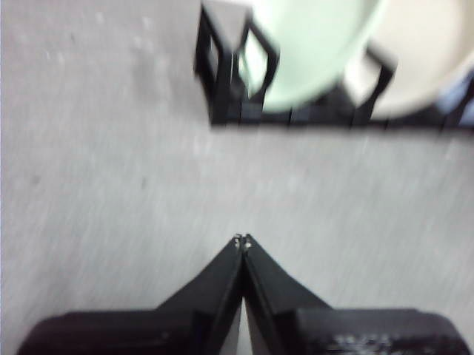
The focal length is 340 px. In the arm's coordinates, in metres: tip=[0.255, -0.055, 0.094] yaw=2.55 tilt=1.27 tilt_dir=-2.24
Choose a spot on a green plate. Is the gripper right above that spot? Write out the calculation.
Green plate: pixel (311, 52)
Spot straight below the gripper: (207, 344)
Offset right in the image ~ 0.071 m
Offset up in the image ~ 0.266 m
Image right, in the arm's axes = (cos(yaw), sin(yaw)) = (cos(2.55), sin(2.55)) = (-0.830, 0.558)
Image up, in the arm's axes = (-sin(yaw), cos(yaw)) = (-0.558, -0.830)
Move = offset right * image right + offset up * image up = 0.071 * (-0.830, 0.558) + 0.266 * (-0.558, -0.830) = (-0.207, -0.181) m
Goal = tip + move = (0.255, -0.055) + (-0.207, -0.181) = (0.048, -0.236) m
Distance to move = sqrt((-0.207)**2 + (-0.181)**2) = 0.275 m
Lined up (within 0.02 m)? 0.275 >= 0.02, so no
